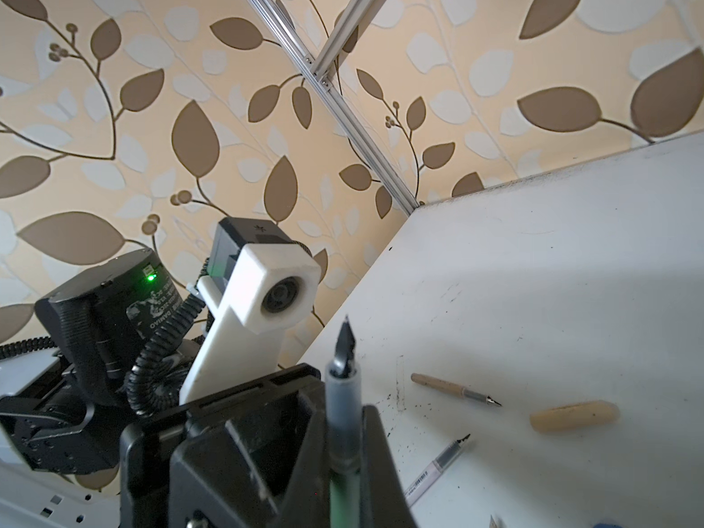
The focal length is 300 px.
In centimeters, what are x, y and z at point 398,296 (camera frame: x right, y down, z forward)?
(8.8, 5.7, 57.6)

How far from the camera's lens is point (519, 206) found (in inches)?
20.16

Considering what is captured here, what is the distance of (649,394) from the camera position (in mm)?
236

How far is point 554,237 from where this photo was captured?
41.2 centimetres

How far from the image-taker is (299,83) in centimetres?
75.4

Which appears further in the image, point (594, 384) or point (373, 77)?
point (373, 77)

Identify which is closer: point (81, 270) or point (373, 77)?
point (81, 270)

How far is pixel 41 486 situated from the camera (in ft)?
0.978

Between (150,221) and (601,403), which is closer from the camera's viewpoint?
(601,403)

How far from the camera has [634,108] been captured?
0.418 m

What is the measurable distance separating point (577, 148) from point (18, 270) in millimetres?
980

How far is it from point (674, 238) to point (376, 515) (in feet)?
1.317

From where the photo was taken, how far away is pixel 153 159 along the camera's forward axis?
2.002 ft

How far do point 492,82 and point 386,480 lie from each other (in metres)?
0.600

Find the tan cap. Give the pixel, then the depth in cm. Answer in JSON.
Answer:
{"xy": [574, 416], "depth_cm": 25.1}

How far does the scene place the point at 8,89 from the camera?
507 mm

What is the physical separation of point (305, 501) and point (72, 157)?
2.469 ft

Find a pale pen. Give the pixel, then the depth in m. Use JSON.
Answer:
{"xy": [437, 471], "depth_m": 0.298}

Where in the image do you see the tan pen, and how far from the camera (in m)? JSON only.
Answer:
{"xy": [453, 390], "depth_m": 0.341}

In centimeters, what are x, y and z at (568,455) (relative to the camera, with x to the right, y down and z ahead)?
(16.7, 13.9, 24.3)
